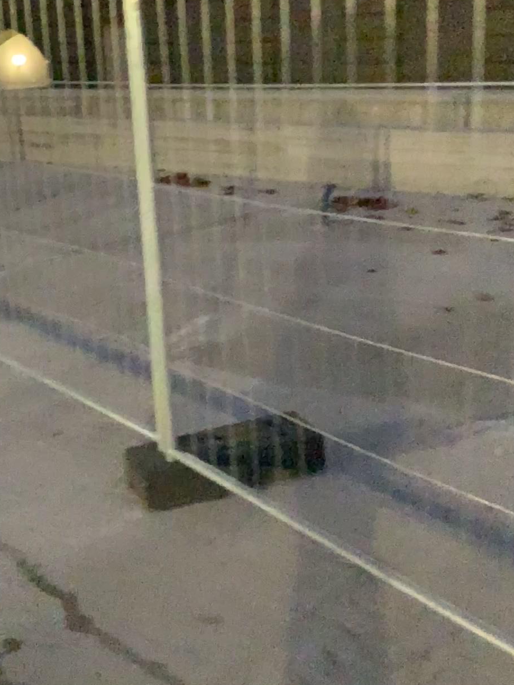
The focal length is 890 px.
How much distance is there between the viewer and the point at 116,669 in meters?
2.18

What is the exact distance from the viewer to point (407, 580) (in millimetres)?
2445

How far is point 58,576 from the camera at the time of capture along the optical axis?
257 cm

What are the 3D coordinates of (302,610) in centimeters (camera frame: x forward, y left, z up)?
(237, -12, -70)

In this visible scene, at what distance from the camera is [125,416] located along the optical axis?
3.54 metres

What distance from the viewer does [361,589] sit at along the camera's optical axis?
2441 millimetres

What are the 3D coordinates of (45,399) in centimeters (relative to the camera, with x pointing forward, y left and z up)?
(377, 91, -25)

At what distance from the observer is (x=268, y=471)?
269 cm

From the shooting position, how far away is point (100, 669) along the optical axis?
86.0 inches

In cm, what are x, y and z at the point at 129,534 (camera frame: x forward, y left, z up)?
(278, 40, -60)

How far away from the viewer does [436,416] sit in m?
3.49

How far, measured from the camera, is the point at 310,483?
2566 mm
